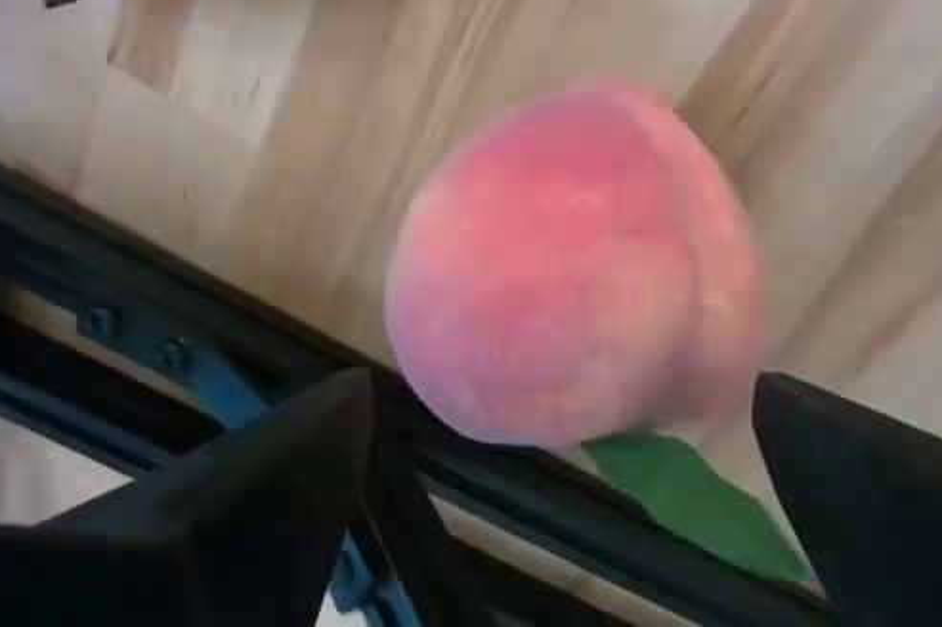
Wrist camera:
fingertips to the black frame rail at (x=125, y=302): 5.2in
